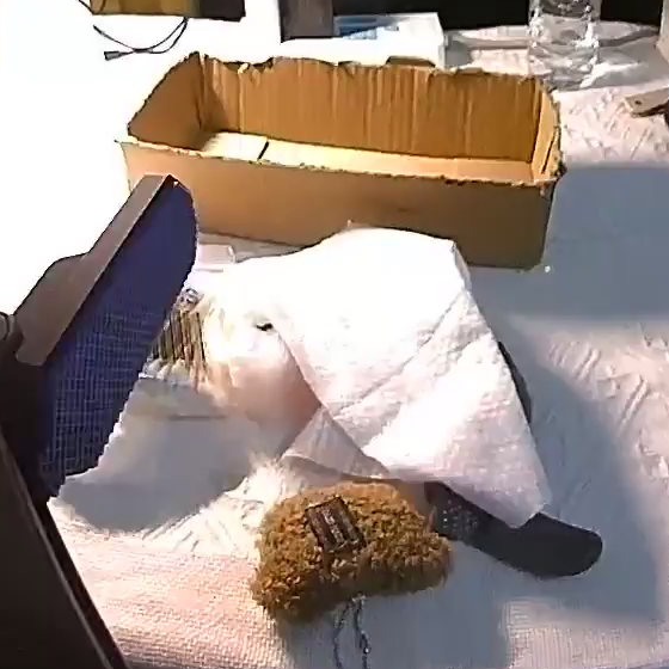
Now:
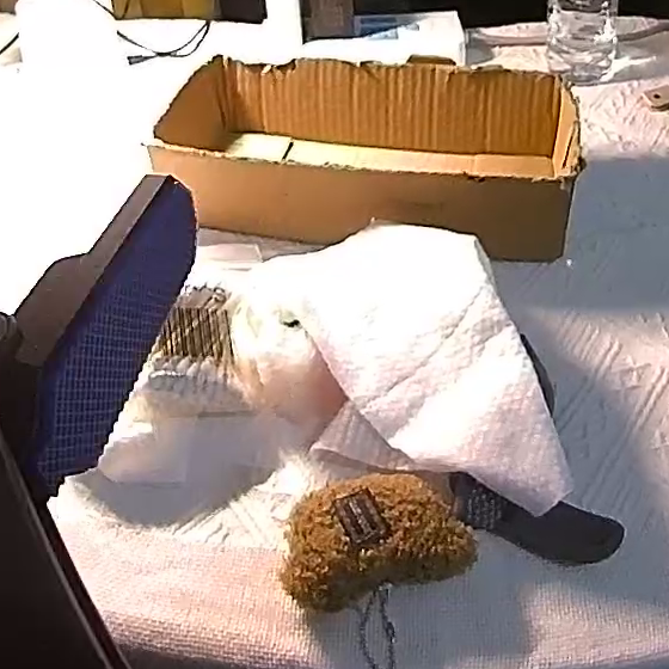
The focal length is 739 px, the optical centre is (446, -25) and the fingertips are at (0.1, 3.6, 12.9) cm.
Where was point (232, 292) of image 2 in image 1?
[204, 293]
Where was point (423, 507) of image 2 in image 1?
[398, 517]
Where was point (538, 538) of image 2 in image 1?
[515, 550]
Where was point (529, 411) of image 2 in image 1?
[507, 421]
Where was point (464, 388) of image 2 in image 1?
[440, 396]
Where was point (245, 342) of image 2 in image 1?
[217, 345]
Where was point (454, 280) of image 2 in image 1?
[431, 285]
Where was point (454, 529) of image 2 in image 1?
[429, 540]
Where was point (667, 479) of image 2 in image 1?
[646, 491]
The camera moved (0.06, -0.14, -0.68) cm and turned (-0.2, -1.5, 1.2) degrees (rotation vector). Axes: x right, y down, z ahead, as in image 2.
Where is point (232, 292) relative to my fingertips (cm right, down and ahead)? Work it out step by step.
Match in image 1: (204, 293)
Lens distortion: too large to triangulate
Estimated depth ≈ 33.1 cm
Right of the camera ≈ -10.6 cm
Down from the camera ≈ 15.7 cm
Offset = (right, down, depth) - fingertips = (-10.6, 15.7, 33.1) - (0.1, 3.6, 12.9) = (-10.7, 12.1, 20.2) cm
Is that point where the fingertips would close? no
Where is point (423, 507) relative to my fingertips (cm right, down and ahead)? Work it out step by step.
Match in image 1: (398, 517)
Lens distortion: too large to triangulate
Estimated depth ≈ 22.9 cm
Right of the camera ≈ -0.9 cm
Down from the camera ≈ 20.4 cm
Offset = (right, down, depth) - fingertips = (-0.9, 20.4, 22.9) - (0.1, 3.6, 12.9) = (-1.0, 16.8, 10.0) cm
Is that point where the fingertips would close? no
